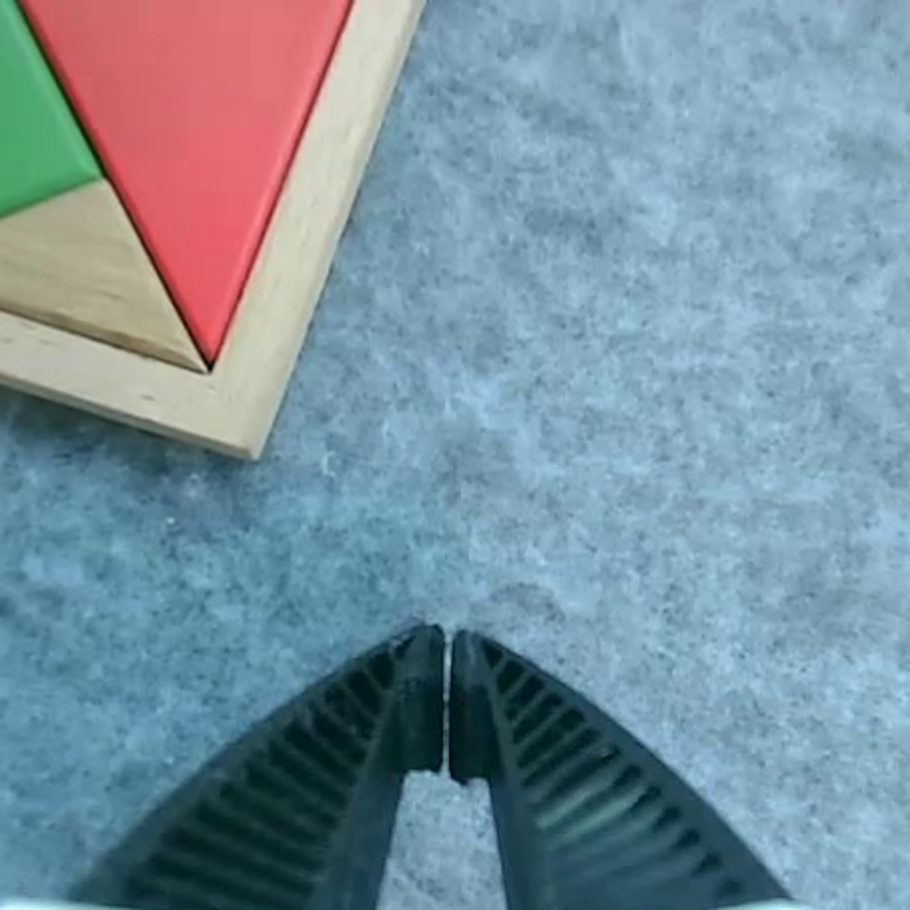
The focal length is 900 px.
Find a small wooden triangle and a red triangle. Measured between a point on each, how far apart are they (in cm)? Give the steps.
Small wooden triangle: at (65, 261), depth ~ 13.4 cm
Red triangle: at (189, 91), depth ~ 14.1 cm
Offset in the image plane ~ 3.2 cm
Depth offset = 14.1 - 13.4 = 0.7 cm
Distance = sqrt(offset in the image plane**2 + depth offset**2) = sqrt(3.2**2 + 0.7**2) = 3.3 cm
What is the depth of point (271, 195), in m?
0.141
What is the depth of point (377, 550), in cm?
14.2
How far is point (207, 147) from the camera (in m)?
0.140
